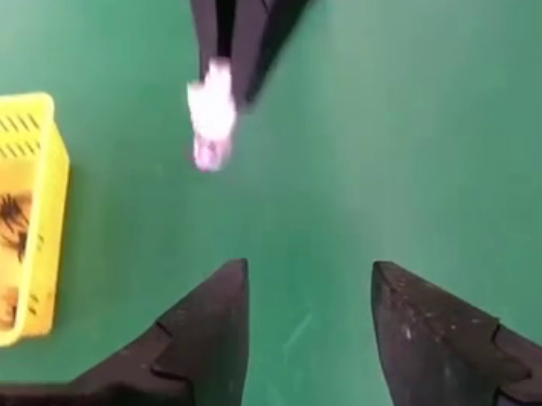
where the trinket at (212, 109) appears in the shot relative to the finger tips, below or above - above
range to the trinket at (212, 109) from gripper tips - 0.079 m
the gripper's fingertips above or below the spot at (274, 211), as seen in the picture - below
